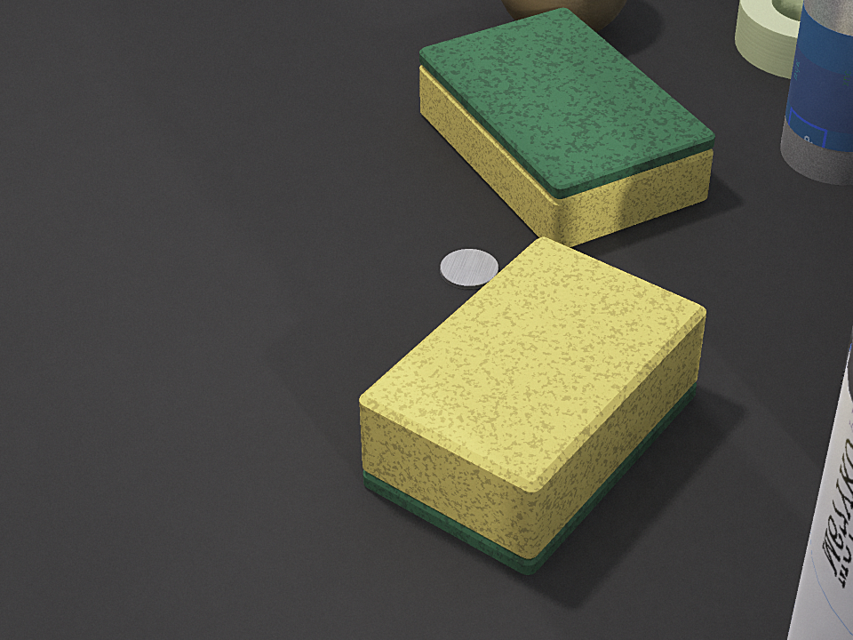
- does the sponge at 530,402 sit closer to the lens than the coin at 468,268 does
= yes
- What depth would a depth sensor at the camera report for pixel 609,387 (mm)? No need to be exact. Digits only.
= 468
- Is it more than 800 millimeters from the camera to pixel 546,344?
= no
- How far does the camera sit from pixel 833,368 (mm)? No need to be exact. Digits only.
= 528
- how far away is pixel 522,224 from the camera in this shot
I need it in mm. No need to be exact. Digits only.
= 587
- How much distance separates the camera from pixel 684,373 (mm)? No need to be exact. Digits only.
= 500
